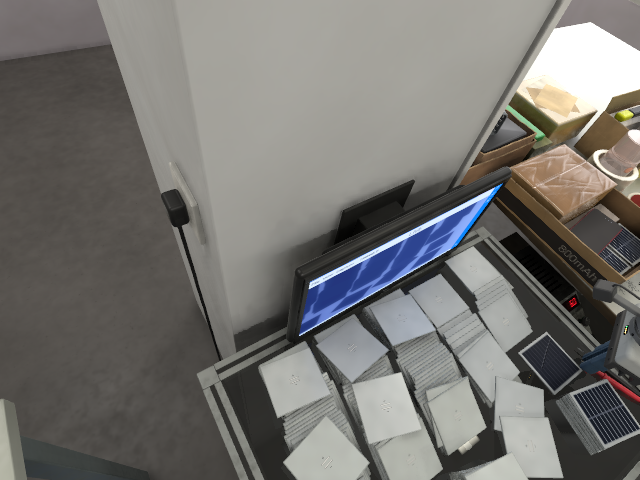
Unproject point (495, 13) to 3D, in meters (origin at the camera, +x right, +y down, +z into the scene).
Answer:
(0.187, -0.241, 0.396)

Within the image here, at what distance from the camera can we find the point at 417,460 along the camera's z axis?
516 mm

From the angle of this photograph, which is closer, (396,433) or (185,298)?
(396,433)

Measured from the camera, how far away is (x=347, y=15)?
0.302 metres

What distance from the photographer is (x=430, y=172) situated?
1.984ft

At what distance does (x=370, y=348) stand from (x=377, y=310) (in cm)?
7.5

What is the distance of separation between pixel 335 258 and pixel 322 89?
0.188m

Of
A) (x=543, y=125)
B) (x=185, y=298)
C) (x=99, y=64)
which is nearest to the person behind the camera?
(x=543, y=125)

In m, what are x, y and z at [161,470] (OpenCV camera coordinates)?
(-0.471, 0.684, 1.106)

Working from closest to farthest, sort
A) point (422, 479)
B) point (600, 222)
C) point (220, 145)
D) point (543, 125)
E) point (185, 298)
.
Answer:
point (220, 145) < point (422, 479) < point (600, 222) < point (543, 125) < point (185, 298)

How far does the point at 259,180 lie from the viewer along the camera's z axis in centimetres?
39.7

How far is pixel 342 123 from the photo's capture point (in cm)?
39.9

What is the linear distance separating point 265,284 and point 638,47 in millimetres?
3091

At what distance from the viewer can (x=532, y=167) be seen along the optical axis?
77.9 centimetres

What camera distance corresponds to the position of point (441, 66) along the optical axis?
0.415m

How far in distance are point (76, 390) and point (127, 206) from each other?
774mm

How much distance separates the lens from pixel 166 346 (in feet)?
4.313

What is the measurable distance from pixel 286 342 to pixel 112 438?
89.9 cm

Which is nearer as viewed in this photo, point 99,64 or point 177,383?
point 177,383

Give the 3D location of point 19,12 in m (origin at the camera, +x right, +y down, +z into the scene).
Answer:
(-1.615, -1.223, 2.002)

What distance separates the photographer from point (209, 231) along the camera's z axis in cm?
45.2

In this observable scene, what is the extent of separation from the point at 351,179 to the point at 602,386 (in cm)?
52.5

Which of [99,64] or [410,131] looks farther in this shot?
[99,64]
